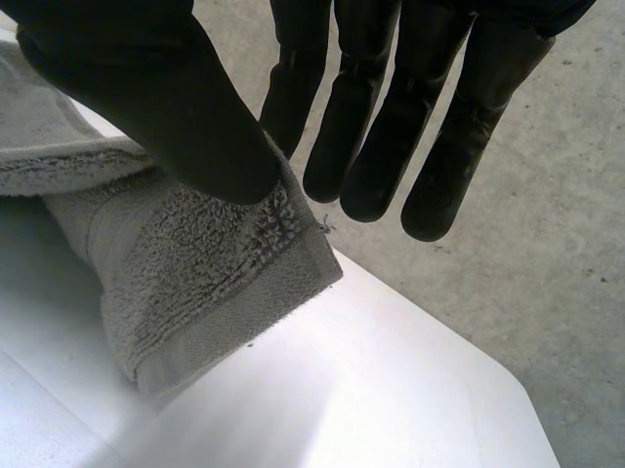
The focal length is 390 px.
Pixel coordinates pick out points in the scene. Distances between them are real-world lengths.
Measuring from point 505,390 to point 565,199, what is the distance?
12.06 inches

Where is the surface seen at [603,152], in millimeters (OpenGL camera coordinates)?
(436, 116, -565)

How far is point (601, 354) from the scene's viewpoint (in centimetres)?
59.9

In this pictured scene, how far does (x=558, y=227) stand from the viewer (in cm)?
59.6

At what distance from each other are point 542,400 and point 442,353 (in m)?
0.229

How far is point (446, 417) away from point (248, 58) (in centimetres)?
66.7

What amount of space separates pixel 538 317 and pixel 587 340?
0.077 m

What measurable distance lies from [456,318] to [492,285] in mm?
83

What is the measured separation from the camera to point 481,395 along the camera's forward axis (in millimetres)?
514

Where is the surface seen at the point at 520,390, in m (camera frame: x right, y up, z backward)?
(0.339, -0.257, -0.612)

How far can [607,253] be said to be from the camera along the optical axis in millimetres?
579

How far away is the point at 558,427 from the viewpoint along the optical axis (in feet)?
2.076

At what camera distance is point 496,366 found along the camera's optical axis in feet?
2.044

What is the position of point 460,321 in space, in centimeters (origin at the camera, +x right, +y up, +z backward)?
(26.1, -15.6, -66.1)

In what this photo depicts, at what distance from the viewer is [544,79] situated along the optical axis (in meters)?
0.576

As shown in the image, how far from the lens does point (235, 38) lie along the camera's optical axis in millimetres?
727

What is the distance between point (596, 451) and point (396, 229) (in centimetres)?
48.1

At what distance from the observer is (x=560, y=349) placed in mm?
617
